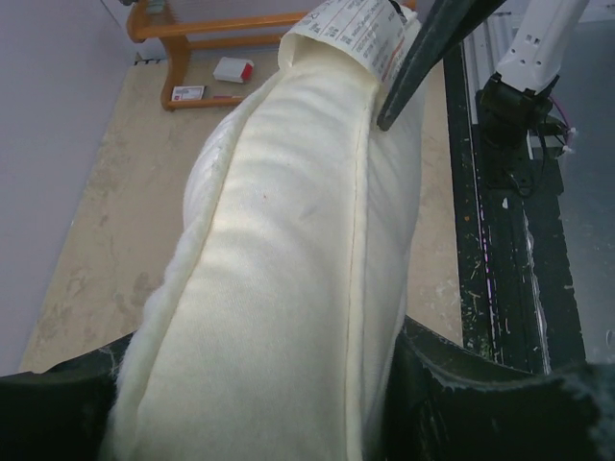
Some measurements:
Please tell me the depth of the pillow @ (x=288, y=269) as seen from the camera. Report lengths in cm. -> roughly 7.6 cm
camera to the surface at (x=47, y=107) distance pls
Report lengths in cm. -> roughly 67.0 cm
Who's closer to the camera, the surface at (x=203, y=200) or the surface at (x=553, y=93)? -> the surface at (x=203, y=200)
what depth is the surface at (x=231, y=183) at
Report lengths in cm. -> roughly 9.2 cm
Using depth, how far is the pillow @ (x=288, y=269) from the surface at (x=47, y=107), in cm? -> roughly 79.6 cm
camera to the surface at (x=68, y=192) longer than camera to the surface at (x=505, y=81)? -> yes
